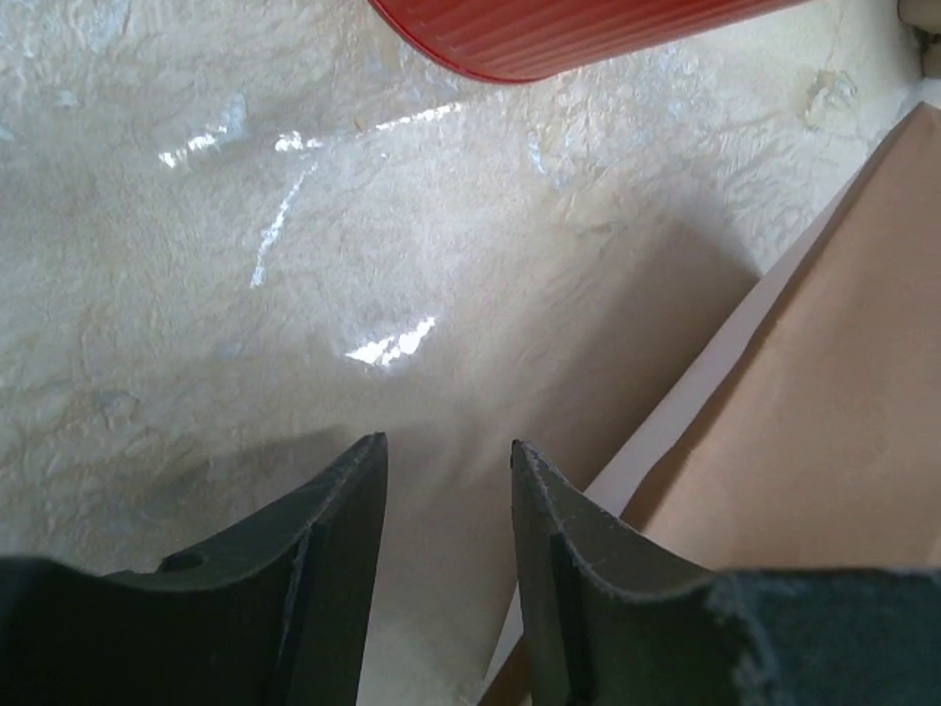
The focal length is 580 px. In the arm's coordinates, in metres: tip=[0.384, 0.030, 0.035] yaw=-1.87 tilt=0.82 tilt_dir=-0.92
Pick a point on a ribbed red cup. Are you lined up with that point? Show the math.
Ribbed red cup: pixel (491, 40)
Where the gripper would land, going straight down: (407, 426)
Gap right in the image ≈ 0.010 m
Gap up in the image ≈ 0.099 m
Image right, in the arm's axes = (cos(yaw), sin(yaw)) = (cos(-1.87), sin(-1.87)) = (-0.295, -0.956)
Image up, in the arm's axes = (-sin(yaw), cos(yaw)) = (0.956, -0.295)
Move = gap right * image right + gap up * image up = 0.010 * (-0.295, -0.956) + 0.099 * (0.956, -0.295) = (0.092, -0.039) m
New position = tip + move = (0.384, 0.030) + (0.092, -0.039) = (0.476, -0.009) m
Distance to move = sqrt(0.092^2 + (-0.039)^2) = 0.100 m
Lined up (within 0.02 m)? 0.100 >= 0.02, so no
